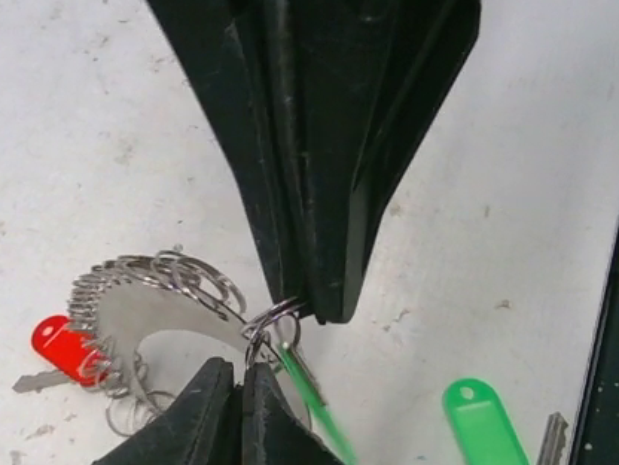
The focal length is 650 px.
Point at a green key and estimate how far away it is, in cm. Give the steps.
Position in the image: (496, 459)
Edge pixels: (461, 449), (512, 426)
Apparent span = sqrt((512 - 461)^2 + (449 - 426)^2) = 56 px
True span ≈ 2.2 cm
Distance = focal length * true span / apparent span = 650 * 2.2 / 56 = 25.5 cm
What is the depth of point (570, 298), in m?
0.275
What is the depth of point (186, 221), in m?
0.331
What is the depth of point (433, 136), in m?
0.332
